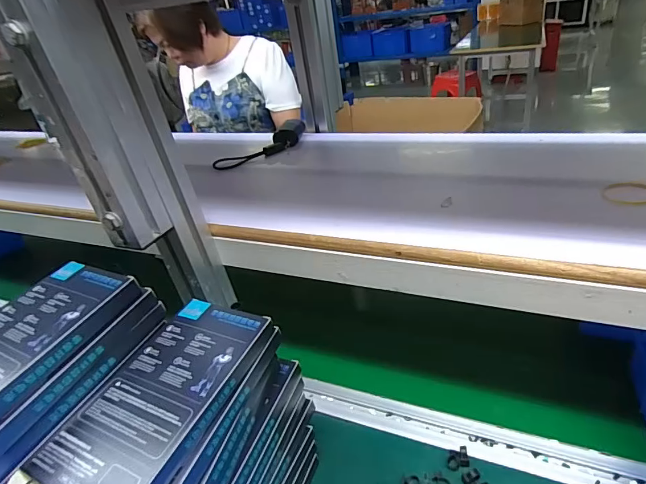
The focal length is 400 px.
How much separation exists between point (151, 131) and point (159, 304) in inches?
6.20

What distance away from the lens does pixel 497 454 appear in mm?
417

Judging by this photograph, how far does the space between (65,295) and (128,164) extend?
120 millimetres

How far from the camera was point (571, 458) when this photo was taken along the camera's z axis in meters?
0.404

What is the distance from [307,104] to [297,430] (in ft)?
1.639

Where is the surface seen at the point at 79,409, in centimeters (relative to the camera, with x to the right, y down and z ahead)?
(-18.2, 12.5, 33.1)

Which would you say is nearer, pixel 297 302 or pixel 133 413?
pixel 133 413

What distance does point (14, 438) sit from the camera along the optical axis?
0.975 feet

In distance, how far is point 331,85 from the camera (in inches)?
26.47

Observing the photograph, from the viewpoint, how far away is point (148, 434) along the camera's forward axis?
0.297 m

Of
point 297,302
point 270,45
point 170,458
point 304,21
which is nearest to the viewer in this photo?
point 170,458

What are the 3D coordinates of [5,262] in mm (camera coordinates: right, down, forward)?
(-708, 42, 987)

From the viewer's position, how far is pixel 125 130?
1.183ft

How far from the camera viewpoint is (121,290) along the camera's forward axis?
0.347m

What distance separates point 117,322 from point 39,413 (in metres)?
0.074

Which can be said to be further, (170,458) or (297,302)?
(297,302)

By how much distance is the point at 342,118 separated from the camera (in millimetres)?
2127

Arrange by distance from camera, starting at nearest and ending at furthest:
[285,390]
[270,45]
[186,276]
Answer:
[285,390] < [186,276] < [270,45]

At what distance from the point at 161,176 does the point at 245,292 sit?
1.209 ft

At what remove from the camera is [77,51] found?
12.61 inches

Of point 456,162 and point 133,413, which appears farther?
point 456,162

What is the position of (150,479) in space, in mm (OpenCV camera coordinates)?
(-108, 150, 276)

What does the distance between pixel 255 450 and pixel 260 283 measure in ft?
1.352
